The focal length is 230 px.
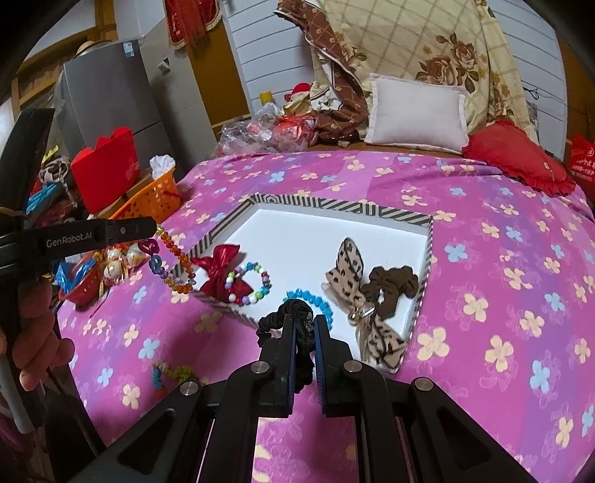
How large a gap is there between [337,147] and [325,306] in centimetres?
75.0

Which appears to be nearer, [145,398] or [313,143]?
[145,398]

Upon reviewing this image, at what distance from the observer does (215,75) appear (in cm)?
95.7

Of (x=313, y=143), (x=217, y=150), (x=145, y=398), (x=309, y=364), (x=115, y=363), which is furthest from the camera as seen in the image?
(x=217, y=150)

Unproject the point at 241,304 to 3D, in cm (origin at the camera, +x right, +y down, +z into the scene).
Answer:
(-7.3, 5.1, 28.5)

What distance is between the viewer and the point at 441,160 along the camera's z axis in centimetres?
46.0

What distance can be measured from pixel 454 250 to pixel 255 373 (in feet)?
1.044

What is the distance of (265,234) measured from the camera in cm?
38.6

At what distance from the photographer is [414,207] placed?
0.365m

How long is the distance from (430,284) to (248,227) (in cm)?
31.8

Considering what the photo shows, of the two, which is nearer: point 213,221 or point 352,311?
point 352,311

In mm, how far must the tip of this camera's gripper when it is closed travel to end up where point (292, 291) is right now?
146

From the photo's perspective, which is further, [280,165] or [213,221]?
[280,165]

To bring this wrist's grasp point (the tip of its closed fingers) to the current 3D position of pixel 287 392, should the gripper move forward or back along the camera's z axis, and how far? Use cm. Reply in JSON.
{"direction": "back", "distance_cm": 6.2}

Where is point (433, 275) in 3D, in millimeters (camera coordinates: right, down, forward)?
(171, 14, 256)

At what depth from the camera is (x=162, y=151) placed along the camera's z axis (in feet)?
3.653

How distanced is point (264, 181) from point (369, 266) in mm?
400

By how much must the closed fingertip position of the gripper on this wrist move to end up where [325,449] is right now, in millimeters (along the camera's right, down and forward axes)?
(21, 122, 20)

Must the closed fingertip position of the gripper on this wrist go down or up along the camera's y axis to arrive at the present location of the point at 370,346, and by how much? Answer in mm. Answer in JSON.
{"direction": "down", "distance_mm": 35}

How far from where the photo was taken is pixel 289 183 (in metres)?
0.533

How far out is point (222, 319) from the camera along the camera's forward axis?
0.278 meters

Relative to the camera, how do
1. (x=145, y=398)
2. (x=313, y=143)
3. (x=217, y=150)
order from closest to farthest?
(x=145, y=398)
(x=313, y=143)
(x=217, y=150)

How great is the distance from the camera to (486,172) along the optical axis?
1.338ft

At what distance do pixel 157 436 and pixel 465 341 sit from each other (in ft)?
0.850

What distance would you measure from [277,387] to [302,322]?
0.054m

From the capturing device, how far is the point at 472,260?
25.4 centimetres

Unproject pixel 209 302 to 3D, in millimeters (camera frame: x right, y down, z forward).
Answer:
(-117, 51, 280)
